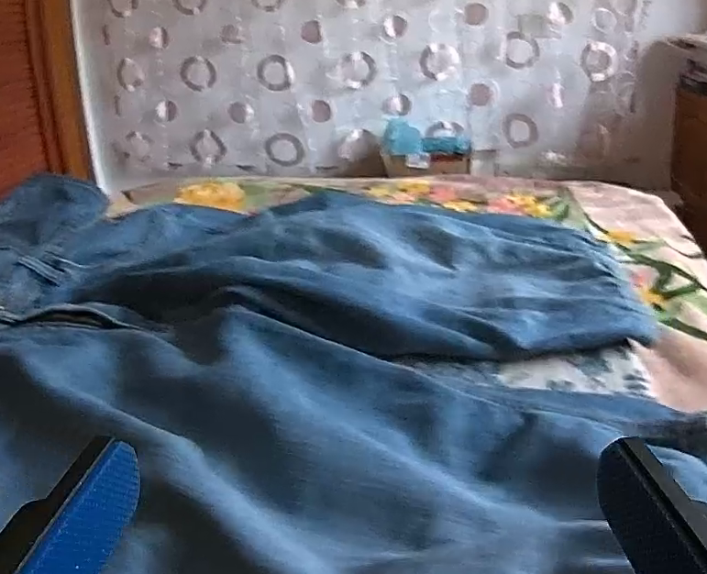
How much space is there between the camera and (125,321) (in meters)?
0.35

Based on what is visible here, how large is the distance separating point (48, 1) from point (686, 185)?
7.114 feet

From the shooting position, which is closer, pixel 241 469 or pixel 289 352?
pixel 241 469

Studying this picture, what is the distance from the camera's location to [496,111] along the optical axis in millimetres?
2003

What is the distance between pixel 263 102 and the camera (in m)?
2.11

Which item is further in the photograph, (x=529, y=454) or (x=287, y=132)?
(x=287, y=132)

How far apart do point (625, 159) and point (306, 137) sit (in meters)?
1.23

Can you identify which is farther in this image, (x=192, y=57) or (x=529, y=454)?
(x=192, y=57)

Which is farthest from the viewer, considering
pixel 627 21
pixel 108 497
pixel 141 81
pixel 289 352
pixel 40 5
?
pixel 141 81

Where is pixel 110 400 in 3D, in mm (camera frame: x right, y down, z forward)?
(-121, 56, 265)

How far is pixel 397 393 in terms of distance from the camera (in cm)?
26.7

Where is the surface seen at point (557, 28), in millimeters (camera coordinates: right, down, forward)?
(733, -935, 1833)

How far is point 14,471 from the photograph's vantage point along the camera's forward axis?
0.23 metres

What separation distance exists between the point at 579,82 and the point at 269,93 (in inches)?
45.75

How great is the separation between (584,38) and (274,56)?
1.15 meters

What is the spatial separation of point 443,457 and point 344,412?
4.8cm

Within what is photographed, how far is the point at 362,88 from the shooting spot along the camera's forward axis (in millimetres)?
2045

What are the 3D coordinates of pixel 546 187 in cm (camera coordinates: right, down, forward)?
(49.8, -25.8, 140.9)

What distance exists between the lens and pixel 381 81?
202.8 centimetres

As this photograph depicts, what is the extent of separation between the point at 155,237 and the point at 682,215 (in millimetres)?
2006

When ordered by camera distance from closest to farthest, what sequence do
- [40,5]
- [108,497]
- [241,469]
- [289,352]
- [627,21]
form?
[108,497] → [241,469] → [289,352] → [40,5] → [627,21]

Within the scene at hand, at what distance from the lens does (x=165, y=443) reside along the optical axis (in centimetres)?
22.1

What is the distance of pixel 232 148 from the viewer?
7.214 ft
